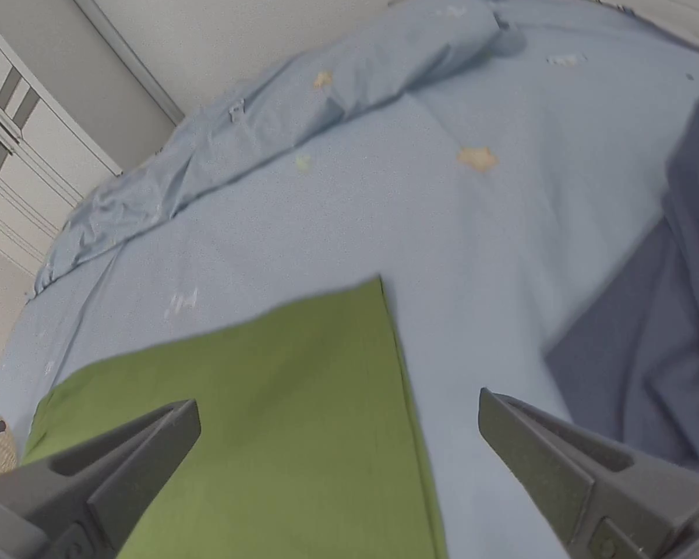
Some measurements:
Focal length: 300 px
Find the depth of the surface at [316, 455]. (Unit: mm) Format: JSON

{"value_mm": 158}

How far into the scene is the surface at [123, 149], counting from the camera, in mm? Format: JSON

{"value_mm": 991}

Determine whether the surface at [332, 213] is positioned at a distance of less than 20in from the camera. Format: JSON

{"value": true}

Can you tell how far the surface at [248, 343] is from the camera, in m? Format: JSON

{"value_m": 0.23}

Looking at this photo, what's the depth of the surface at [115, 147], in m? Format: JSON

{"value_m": 0.96}

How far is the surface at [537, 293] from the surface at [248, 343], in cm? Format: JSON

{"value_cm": 21}

